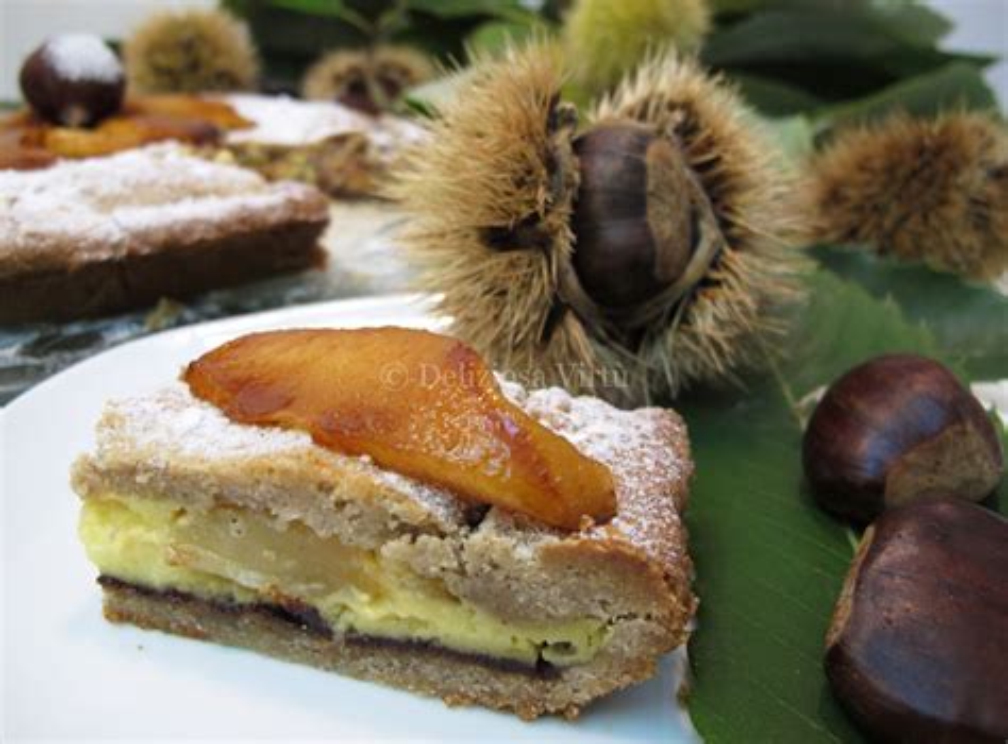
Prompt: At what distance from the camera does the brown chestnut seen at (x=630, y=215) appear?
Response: From where the picture was taken, the brown chestnut seen at (x=630, y=215) is about 10.9 inches away.

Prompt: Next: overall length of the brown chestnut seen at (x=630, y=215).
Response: Taking its longest dimension, the brown chestnut seen at (x=630, y=215) measures about 1.2 inches.

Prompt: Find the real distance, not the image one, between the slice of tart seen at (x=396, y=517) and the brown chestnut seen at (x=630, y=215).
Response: Taking depth into account, the slice of tart seen at (x=396, y=517) and the brown chestnut seen at (x=630, y=215) are 3.2 inches apart.

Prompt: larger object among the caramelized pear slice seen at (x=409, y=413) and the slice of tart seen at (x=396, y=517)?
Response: Of the two objects, the caramelized pear slice seen at (x=409, y=413) and the slice of tart seen at (x=396, y=517), the larger is the slice of tart.

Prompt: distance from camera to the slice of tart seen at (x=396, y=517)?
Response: Looking through the camera, the slice of tart seen at (x=396, y=517) is about 8.7 inches away.

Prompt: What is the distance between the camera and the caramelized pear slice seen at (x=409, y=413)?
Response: In camera coordinates, the caramelized pear slice seen at (x=409, y=413) has a depth of 8.9 inches.

